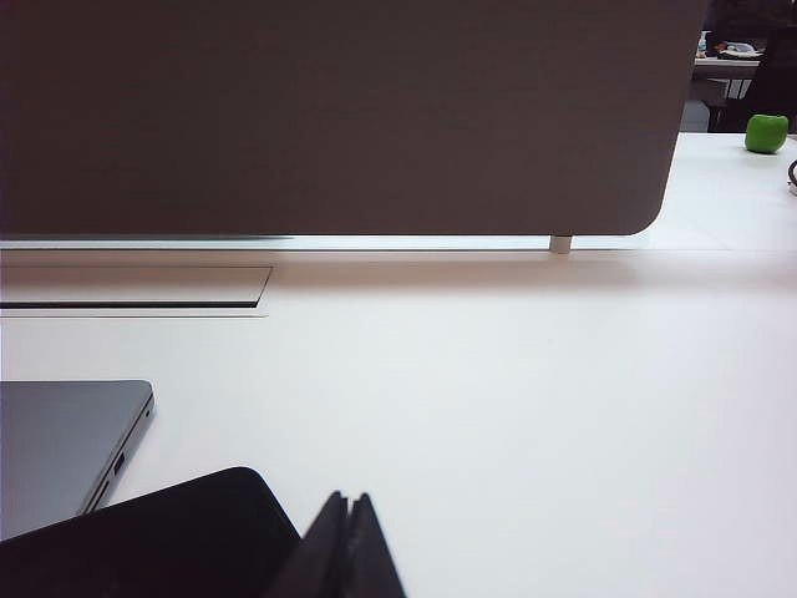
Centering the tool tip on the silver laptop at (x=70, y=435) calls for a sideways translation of 18.7 cm left.
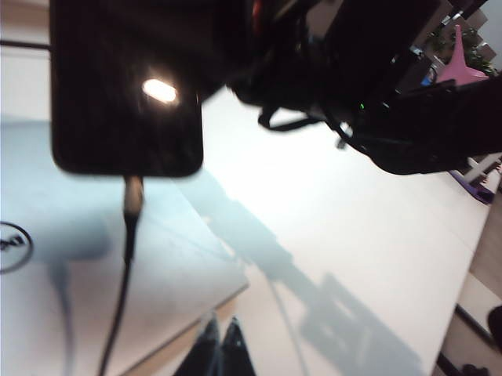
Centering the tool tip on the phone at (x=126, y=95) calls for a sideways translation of 6.3 cm left.
